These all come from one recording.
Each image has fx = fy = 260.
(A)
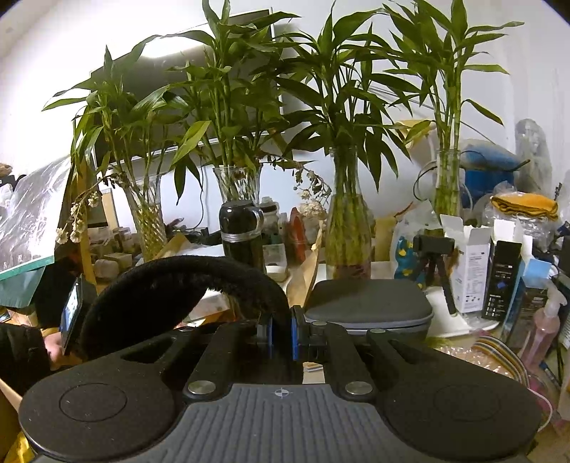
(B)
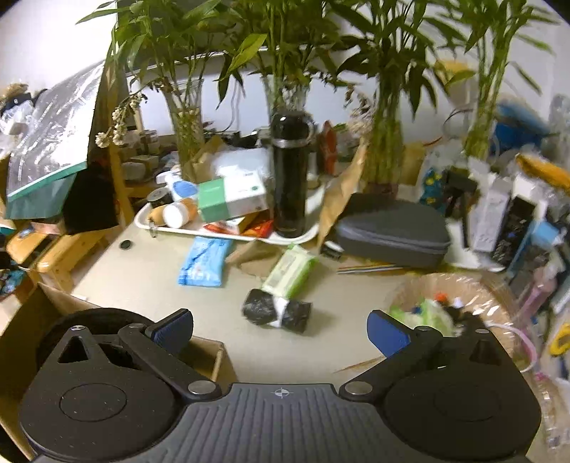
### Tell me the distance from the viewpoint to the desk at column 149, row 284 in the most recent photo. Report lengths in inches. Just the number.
18

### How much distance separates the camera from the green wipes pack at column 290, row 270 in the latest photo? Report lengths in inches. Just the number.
17

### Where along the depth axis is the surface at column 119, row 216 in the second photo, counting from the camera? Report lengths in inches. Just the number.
31

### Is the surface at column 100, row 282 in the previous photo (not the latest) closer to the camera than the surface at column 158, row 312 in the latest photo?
no

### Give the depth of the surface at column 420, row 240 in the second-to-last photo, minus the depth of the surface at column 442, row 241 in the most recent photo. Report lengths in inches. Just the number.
3

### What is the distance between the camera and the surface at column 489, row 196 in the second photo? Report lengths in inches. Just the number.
15

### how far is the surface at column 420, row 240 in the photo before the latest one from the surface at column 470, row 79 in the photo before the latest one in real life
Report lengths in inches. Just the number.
36

